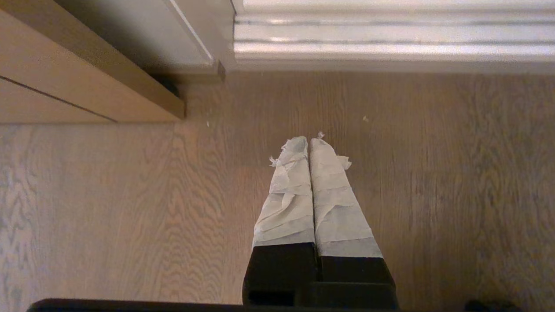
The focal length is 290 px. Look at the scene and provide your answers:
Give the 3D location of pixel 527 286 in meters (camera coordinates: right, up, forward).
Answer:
(0.501, -0.261, 0.563)

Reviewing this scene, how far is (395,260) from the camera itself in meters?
0.587

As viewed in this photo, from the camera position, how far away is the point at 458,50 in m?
0.565

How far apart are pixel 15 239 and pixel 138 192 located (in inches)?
12.24

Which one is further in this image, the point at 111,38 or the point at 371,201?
the point at 371,201

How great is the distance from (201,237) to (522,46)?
2.486 feet

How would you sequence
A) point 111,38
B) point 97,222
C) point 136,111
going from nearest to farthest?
point 111,38 < point 136,111 < point 97,222

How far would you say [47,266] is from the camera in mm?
640

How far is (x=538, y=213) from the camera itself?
0.579 meters

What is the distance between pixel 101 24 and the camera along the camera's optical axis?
1.496 ft

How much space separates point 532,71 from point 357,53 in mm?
385

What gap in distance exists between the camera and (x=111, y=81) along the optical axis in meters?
0.411

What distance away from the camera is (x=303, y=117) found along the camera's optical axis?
63.7 centimetres

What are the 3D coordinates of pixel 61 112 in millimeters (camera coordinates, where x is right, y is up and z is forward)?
(-436, 87, 577)

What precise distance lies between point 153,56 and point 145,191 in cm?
29.2

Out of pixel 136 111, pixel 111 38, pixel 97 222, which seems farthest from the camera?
pixel 97 222

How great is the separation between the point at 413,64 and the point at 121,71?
55.7cm

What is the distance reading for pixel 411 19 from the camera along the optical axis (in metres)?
0.574

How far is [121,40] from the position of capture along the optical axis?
1.647ft

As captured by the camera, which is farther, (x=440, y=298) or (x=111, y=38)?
(x=440, y=298)

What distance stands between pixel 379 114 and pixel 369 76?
0.088 metres

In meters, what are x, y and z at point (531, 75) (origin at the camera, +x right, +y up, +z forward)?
(0.547, 0.174, 0.613)

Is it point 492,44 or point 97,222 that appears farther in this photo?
point 97,222
